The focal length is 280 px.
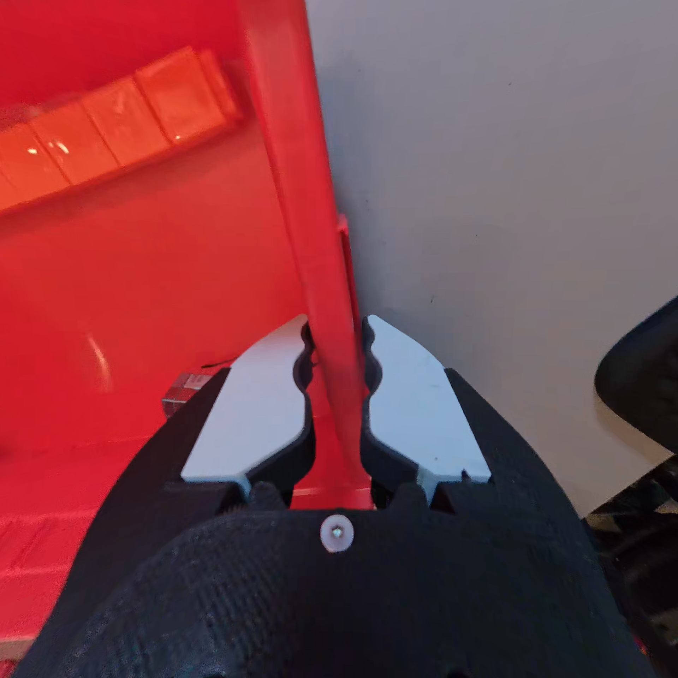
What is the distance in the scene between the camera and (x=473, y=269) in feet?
0.487

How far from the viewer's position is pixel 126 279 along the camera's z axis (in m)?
0.147

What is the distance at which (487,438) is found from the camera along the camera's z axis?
7.2 centimetres

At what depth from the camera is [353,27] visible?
0.100 metres

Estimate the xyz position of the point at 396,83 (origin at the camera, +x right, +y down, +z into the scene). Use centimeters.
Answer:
(2.2, -9.7, 10.8)

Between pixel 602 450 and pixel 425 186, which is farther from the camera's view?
pixel 602 450

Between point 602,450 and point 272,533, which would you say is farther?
point 602,450

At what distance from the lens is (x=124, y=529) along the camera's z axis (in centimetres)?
5.4

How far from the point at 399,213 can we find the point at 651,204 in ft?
0.383

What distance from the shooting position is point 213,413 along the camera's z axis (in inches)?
3.04

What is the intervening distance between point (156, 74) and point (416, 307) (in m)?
0.140

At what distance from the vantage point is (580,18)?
0.326 ft

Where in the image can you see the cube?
(183,392)

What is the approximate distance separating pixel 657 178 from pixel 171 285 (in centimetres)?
23.4

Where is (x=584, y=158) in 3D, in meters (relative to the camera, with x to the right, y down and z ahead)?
(0.105, -0.078, 0.122)

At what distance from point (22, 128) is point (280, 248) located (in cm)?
9.4

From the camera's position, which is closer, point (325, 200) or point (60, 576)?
point (325, 200)

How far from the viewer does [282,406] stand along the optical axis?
79 mm
